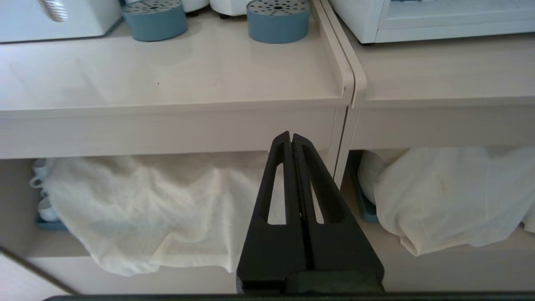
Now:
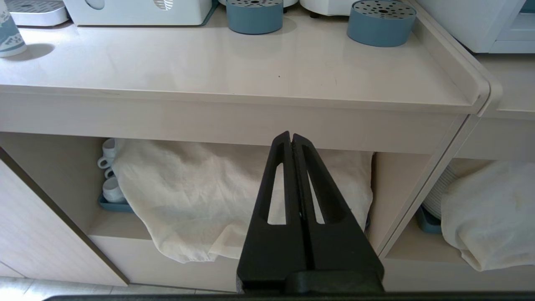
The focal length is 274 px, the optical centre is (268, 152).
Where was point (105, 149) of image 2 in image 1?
[36, 168]
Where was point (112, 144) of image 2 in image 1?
[42, 162]
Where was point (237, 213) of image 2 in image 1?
[177, 220]
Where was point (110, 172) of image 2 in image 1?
[45, 191]
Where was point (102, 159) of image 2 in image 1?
[34, 178]
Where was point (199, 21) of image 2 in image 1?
[101, 32]
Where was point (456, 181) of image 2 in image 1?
[383, 170]
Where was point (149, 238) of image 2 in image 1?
[87, 254]
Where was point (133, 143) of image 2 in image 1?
[63, 159]
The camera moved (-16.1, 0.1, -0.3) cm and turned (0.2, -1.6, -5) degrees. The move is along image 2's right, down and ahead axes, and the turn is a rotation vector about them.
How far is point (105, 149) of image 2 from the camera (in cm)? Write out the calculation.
In image 1: (36, 168)
Lens distortion: small
Corrected for the turn = (36, 168) rotated by (-0.2, 1.6, 5) degrees = (48, 149)
Disparity in x = 48 - 105 = -57 px
Pixels from centre = 48 - 268 = -220 px
Depth = (focal length * move right - pixels from centre * move ahead) / disparity = (274 * (-16.1) - (-220) * (-0.3)) / (-57) = (-4411.4 - 66) / (-57) = -4477.4 / (-57) = 78.6 cm
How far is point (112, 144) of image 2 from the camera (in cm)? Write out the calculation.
In image 1: (42, 162)
Lens distortion: small
Corrected for the turn = (42, 162) rotated by (-0.2, 1.6, 5) degrees = (55, 144)
Disparity in x = 55 - 112 = -57 px
Pixels from centre = 55 - 268 = -213 px
Depth = (focal length * move right - pixels from centre * move ahead) / disparity = (274 * (-16.1) - (-213) * (-0.3)) / (-57) = (-4411.4 - 63.9) / (-57) = -4475.3 / (-57) = 78.5 cm
